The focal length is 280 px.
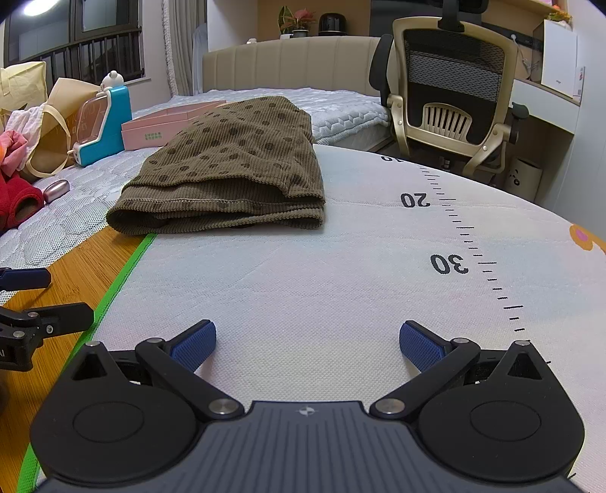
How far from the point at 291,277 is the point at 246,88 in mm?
1764

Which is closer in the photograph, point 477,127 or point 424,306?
point 424,306

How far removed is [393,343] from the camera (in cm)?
14.8

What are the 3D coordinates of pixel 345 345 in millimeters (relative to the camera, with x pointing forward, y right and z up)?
(148, 21, -48)

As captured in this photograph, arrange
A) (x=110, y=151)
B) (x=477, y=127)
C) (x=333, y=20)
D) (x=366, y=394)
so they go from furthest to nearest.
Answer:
(x=333, y=20) > (x=477, y=127) > (x=110, y=151) > (x=366, y=394)

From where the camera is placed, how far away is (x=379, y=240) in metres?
0.22

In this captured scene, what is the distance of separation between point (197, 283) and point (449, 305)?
17.2 centimetres

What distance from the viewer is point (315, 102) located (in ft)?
2.95

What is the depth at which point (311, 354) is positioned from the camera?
14.4cm

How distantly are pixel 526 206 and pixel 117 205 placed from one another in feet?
1.50

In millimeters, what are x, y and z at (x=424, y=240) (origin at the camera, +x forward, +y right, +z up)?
(223, 98, 14)

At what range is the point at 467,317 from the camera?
0.519ft

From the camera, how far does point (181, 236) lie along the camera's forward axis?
0.23 metres

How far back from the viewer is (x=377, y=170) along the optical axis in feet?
1.04

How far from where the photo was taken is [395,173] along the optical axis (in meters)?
0.31

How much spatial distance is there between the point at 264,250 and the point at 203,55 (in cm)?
210.9

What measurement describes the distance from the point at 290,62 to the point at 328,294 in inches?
63.12

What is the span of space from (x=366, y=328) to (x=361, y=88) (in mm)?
1400

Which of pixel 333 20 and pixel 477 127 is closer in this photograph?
pixel 477 127

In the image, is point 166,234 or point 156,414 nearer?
point 156,414

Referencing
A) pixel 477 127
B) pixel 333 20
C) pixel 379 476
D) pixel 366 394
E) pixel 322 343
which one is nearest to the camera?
pixel 379 476

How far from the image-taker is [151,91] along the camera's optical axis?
77.11 inches

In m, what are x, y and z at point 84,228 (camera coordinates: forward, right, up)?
(0.267, -0.273, 0.036)
